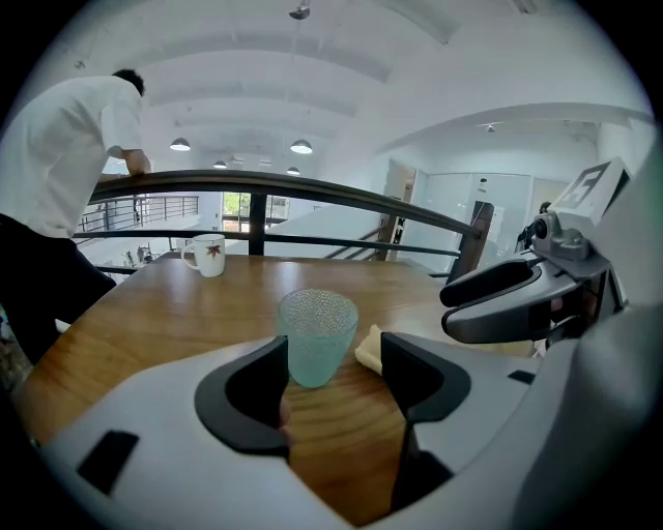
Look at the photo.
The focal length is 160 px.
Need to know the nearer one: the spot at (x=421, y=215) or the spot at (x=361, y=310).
spot at (x=361, y=310)
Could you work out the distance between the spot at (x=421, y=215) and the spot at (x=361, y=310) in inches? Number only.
27.7
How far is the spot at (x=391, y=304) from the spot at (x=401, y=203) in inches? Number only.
21.5
